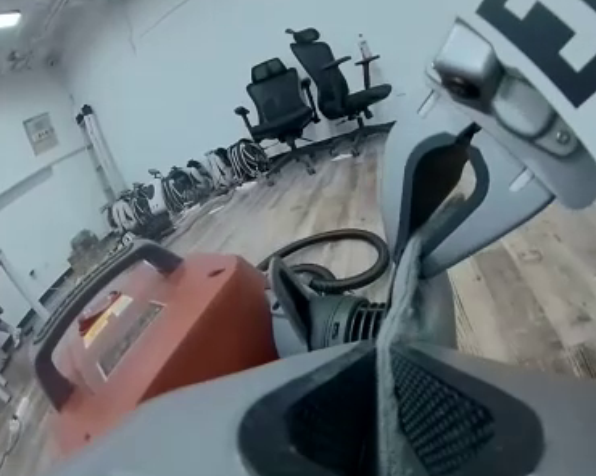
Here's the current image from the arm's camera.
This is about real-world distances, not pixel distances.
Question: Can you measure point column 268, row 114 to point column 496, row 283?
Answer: 237 cm

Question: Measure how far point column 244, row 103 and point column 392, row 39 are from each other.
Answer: 170 cm

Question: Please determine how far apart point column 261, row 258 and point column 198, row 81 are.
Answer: 259 cm

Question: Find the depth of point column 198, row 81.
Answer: 258 cm

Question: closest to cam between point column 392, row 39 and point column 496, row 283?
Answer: Point column 496, row 283

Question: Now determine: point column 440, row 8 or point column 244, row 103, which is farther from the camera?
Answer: Point column 244, row 103

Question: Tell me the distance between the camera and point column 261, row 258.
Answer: 112 cm

